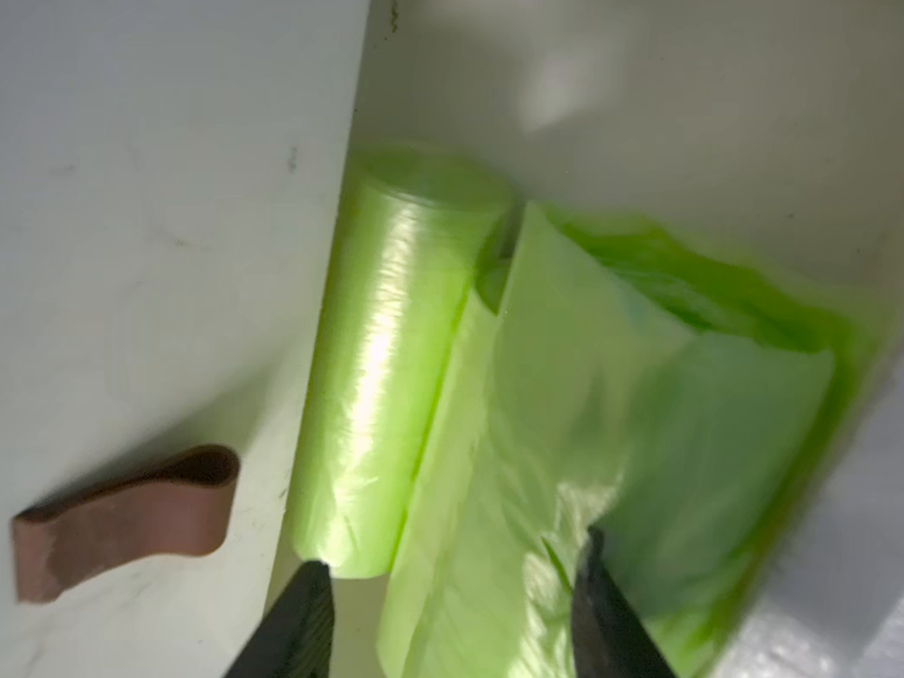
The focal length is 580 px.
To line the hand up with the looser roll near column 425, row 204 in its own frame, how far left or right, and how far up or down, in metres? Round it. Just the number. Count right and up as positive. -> (-0.01, 0.04)
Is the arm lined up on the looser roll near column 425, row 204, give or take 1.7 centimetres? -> no
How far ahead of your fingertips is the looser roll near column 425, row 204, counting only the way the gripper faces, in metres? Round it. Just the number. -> 0.07
